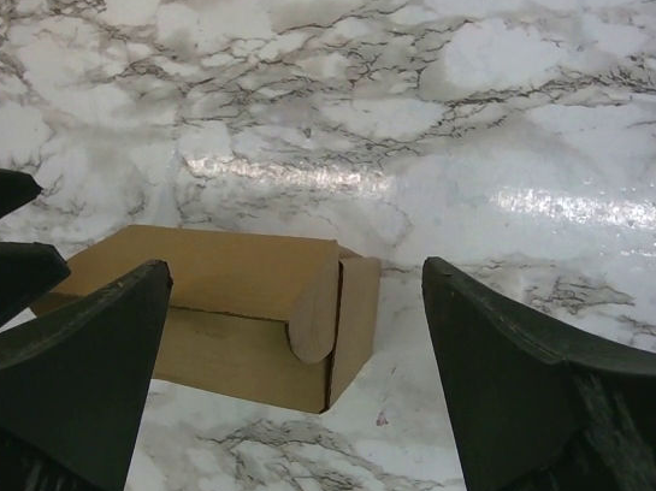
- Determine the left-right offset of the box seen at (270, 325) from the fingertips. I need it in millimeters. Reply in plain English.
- 8 mm left to line up with the box seen at (270, 325).
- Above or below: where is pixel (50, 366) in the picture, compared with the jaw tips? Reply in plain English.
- Pixel (50, 366) appears below the jaw tips in the picture.
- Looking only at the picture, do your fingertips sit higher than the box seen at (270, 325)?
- Yes.
